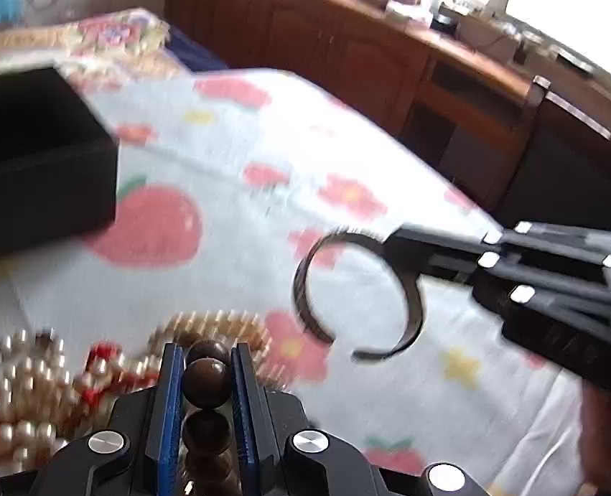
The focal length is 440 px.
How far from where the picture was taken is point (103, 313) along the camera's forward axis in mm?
193

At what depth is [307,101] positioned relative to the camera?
17.78 inches

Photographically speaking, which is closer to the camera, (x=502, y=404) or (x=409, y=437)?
(x=409, y=437)

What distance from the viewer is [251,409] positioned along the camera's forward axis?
87 millimetres

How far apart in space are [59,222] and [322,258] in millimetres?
155

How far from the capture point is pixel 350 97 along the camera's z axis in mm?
1490

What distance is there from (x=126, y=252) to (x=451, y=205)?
276mm

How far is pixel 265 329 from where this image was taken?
0.218 meters

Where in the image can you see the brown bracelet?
(207, 377)

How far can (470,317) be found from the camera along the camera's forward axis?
0.906 ft

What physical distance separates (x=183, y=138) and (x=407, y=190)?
191 mm

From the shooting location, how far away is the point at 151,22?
1.253 m

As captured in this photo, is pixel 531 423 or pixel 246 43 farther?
pixel 246 43

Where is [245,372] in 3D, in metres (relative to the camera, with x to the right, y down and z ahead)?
(-0.014, 0.030, 0.103)

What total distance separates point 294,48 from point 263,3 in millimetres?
255

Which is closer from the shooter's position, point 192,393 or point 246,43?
point 192,393

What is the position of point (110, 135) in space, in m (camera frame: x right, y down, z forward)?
(-0.100, -0.060, 0.210)

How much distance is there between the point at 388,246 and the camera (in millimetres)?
201
